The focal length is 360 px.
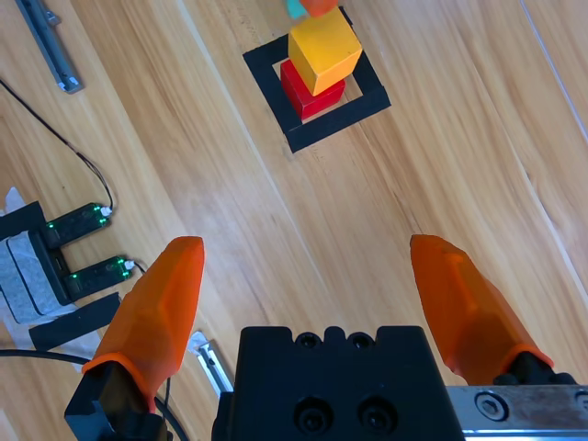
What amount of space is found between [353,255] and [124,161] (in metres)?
0.23

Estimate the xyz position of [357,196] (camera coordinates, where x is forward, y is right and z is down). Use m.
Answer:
(0.335, 0.059, -0.030)

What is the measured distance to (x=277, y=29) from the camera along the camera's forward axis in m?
0.33

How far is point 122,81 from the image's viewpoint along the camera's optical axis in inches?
12.90

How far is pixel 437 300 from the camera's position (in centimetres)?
12.2

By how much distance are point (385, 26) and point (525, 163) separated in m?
0.18

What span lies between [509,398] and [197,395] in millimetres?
314

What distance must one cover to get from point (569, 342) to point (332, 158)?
28.7cm

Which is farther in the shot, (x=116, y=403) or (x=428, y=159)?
(x=428, y=159)

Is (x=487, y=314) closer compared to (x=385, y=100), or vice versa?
(x=487, y=314)

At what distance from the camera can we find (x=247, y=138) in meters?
0.33

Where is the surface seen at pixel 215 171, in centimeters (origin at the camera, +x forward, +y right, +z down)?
(33.1, -7.2, -5.2)

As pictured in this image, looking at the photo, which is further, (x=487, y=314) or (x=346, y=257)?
(x=346, y=257)

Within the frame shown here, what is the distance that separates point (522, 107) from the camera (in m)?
0.34

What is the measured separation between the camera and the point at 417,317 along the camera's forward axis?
1.109 ft

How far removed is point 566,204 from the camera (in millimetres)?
339

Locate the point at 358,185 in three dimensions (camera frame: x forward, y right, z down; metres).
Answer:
(0.335, 0.060, -0.040)

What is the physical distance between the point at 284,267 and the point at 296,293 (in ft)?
0.09

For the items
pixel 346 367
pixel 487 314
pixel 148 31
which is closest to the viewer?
pixel 346 367

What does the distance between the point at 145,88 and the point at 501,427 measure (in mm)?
355

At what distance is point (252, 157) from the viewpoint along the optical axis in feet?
1.09

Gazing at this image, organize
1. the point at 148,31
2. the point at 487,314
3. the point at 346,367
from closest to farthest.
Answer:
the point at 346,367 → the point at 487,314 → the point at 148,31

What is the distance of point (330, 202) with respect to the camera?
334 millimetres
